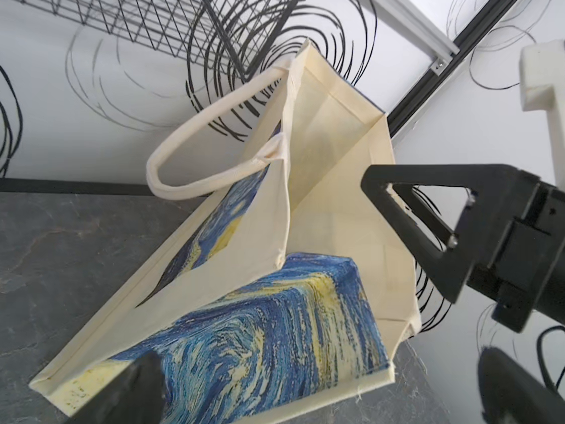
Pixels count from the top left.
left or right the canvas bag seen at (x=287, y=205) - left
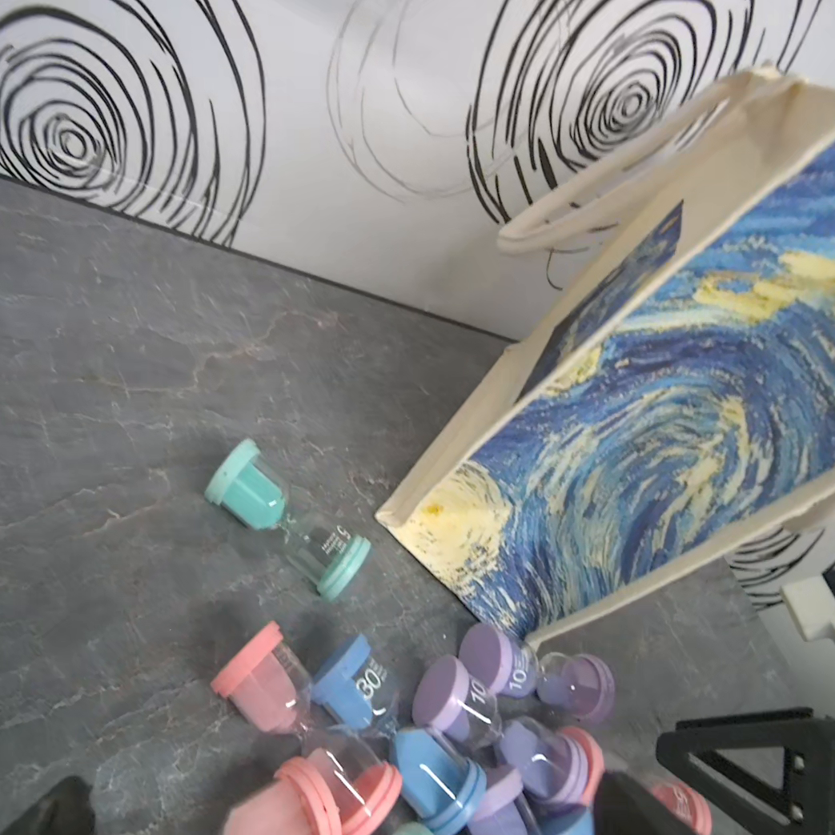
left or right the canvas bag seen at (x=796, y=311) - right
